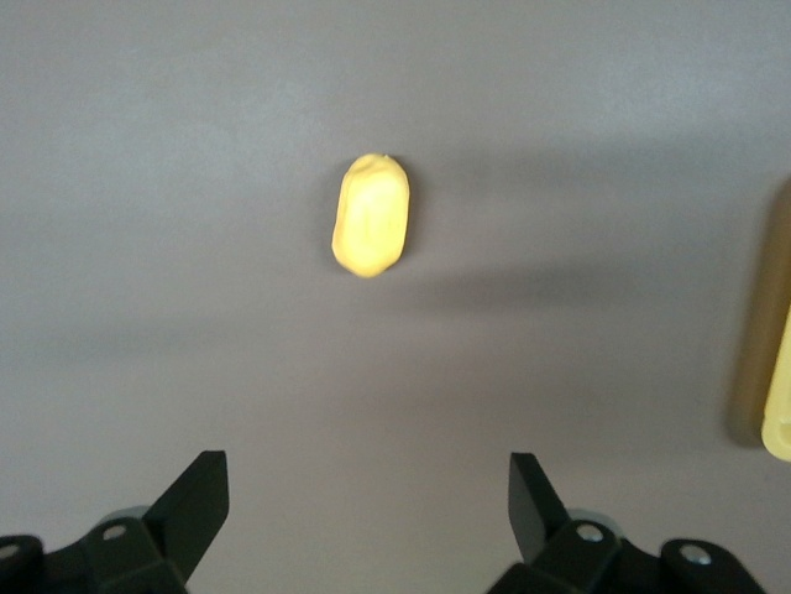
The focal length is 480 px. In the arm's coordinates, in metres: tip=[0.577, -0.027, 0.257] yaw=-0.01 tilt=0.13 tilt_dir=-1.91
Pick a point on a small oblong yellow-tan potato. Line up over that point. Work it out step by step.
Small oblong yellow-tan potato: pixel (368, 235)
Where the gripper would land: (399, 311)
Gap right in the image: about -0.020 m
Gap up in the image: about 0.069 m
Image right, in the arm's axes = (cos(yaw), sin(yaw)) = (cos(-0.01), sin(-0.01)) = (1.000, -0.010)
Image up, in the arm's axes = (-sin(yaw), cos(yaw)) = (0.010, 1.000)
Move = gap right * image right + gap up * image up = -0.020 * (1.000, -0.010) + 0.069 * (0.010, 1.000) = (-0.019, 0.069) m
New position = tip + move = (0.577, -0.027) + (-0.019, 0.069) = (0.558, 0.042) m
Distance to move = sqrt((-0.019)^2 + 0.069^2) = 0.072 m
Lined up already (within 0.02 m)? 0.072 >= 0.02, so no
